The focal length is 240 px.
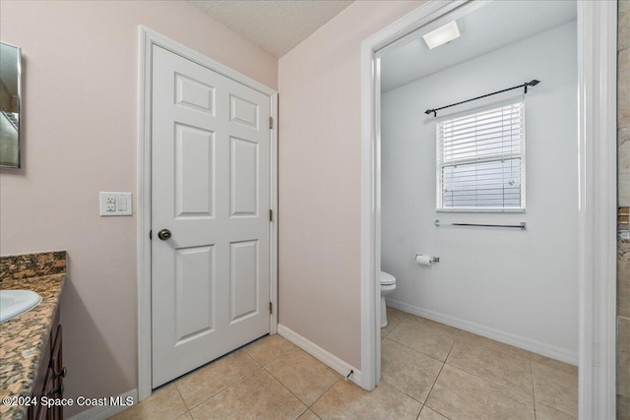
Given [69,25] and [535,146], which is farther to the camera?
[535,146]

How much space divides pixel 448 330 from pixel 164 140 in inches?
104

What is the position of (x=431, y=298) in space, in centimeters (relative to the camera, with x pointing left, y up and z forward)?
(-112, -85, 229)

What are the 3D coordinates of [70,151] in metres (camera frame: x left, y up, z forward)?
(1.16, 0.28, 1.13)

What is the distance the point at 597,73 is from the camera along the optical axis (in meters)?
0.77

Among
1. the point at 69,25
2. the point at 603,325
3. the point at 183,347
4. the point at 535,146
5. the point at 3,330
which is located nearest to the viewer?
the point at 3,330

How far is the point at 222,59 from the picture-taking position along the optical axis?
167 centimetres

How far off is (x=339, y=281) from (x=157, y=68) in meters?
1.69

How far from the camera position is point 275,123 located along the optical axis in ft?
6.46

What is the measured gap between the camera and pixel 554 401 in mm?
1322

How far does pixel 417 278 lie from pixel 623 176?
1.82m

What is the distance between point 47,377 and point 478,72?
3.04 meters

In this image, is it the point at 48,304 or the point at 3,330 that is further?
the point at 48,304

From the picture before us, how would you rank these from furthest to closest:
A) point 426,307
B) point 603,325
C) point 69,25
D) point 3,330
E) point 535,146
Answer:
point 426,307, point 535,146, point 69,25, point 603,325, point 3,330

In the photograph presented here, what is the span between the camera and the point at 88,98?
1174 mm

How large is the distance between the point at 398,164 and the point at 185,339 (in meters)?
2.39

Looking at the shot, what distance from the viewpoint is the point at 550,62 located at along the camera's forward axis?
172 cm

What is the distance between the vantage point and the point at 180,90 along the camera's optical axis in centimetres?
146

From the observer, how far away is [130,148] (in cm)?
129

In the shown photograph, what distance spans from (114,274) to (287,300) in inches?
45.4

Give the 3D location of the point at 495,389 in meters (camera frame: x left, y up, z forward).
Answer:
(-1.07, -1.07, 1.41)

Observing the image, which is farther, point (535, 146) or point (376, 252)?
point (535, 146)

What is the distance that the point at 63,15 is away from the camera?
1109mm
